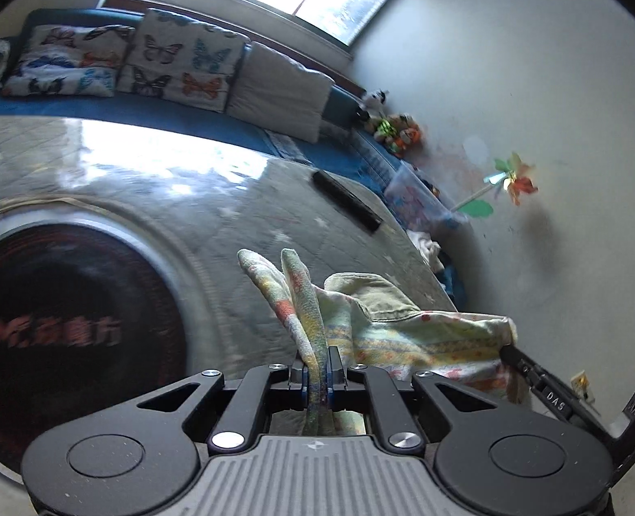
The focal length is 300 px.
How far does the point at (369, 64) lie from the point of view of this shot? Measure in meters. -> 2.176 meters
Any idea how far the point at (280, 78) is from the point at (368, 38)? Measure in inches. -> 54.5 inches
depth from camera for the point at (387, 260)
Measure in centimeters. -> 49.9 centimeters
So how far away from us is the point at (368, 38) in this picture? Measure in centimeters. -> 219.8 centimeters
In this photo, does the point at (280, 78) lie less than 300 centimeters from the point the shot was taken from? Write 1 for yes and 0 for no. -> 1
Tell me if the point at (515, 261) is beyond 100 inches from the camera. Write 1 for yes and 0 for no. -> 0
